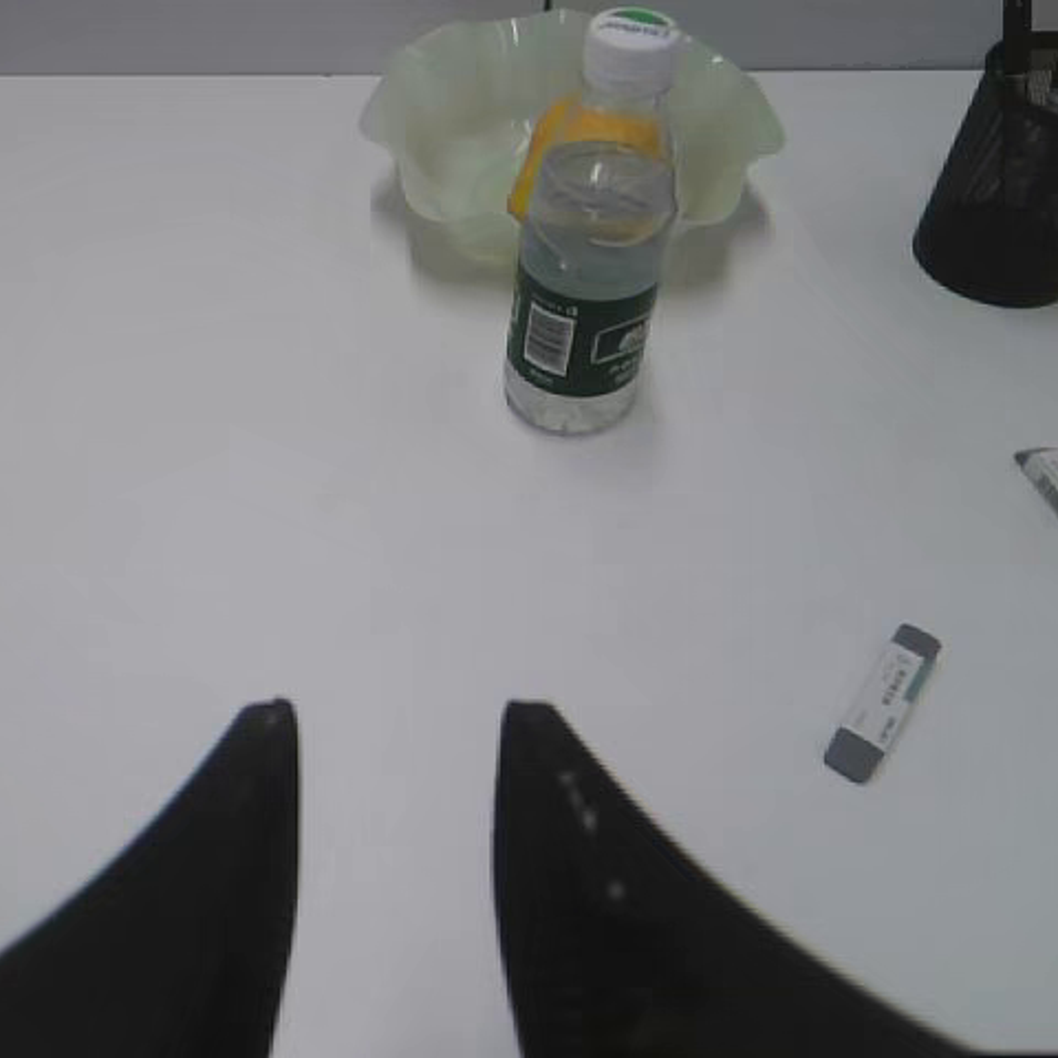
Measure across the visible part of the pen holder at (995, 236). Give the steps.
Real span ~ 11.5 cm
Opposite edges: (994, 49), (994, 303)
Apparent span = 303 - 49 = 254 px
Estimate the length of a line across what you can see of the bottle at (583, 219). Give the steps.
Real span ~ 5.3 cm
Opposite edges: (526, 214), (669, 227)
Apparent span = sqrt((669 - 526)**2 + (227 - 214)**2) = 144 px
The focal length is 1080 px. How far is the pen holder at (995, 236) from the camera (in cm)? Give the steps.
Depth = focal length * real span / apparent span = 1080 * 11.5 / 254 = 48.9 cm
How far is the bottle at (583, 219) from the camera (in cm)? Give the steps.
Depth = focal length * real span / apparent span = 1080 * 5.3 / 144 = 39.8 cm
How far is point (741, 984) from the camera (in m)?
0.069
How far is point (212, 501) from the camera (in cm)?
45.3
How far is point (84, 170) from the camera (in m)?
0.615
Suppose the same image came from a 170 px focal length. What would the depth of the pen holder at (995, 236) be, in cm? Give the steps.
Depth = focal length * real span / apparent span = 170 * 11.5 / 254 = 7.7 cm
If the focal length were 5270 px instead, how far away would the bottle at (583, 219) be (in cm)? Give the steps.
Depth = focal length * real span / apparent span = 5270 * 5.3 / 144 = 194.0 cm
